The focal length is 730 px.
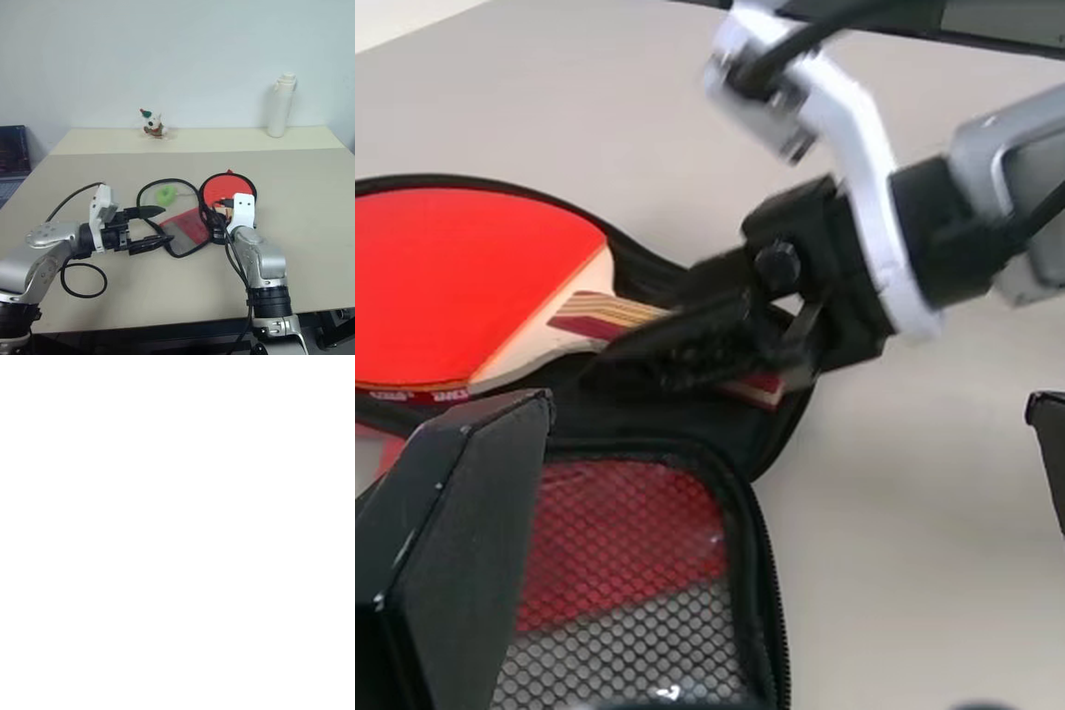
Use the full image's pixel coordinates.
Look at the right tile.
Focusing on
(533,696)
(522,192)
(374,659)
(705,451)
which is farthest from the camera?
(522,192)

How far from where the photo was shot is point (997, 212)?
20.8 cm

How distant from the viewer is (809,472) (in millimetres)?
261

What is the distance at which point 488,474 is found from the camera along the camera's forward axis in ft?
0.26

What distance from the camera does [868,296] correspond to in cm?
22.7

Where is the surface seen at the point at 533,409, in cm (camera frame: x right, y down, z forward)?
(-2.3, 0.7, 9.6)

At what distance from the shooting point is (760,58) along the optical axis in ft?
0.64

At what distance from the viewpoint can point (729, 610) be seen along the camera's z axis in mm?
213

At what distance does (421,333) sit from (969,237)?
0.680 ft

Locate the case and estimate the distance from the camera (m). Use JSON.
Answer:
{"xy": [642, 590], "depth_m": 0.219}

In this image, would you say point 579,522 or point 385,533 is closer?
point 385,533

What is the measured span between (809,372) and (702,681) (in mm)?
100

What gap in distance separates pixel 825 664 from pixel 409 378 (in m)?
0.18

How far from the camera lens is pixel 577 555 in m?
0.22

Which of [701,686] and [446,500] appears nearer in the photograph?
[446,500]

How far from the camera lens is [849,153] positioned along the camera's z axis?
0.686 ft

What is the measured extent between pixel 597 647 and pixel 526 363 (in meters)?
0.12

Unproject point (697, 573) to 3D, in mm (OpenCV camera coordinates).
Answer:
(-4, 66, 222)
